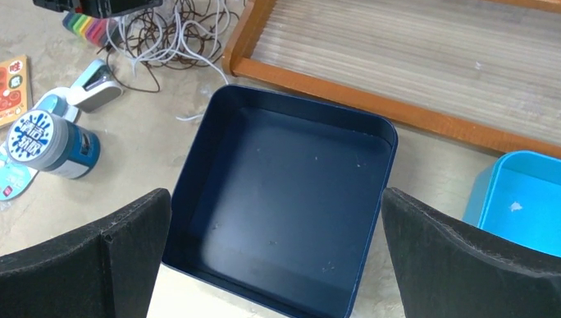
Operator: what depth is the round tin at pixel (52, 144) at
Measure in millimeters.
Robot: 370mm.
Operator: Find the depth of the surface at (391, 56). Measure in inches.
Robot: 15.2in.
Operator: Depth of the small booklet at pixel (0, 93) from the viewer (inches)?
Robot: 19.2in.
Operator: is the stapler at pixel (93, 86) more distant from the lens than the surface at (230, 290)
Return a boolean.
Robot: True
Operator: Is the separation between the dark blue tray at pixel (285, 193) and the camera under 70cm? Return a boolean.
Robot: True
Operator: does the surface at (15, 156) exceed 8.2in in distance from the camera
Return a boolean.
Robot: True
